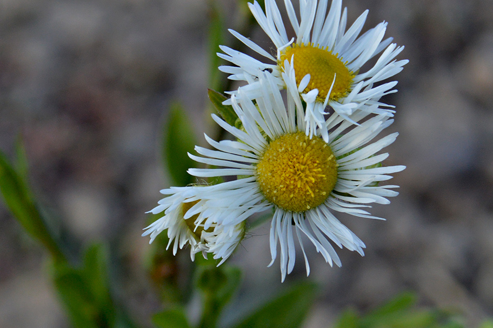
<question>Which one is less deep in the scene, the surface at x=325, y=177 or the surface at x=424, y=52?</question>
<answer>The surface at x=325, y=177</answer>
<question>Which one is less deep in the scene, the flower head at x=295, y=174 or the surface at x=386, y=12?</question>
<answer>The flower head at x=295, y=174</answer>
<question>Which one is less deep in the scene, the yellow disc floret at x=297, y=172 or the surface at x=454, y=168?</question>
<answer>The yellow disc floret at x=297, y=172</answer>
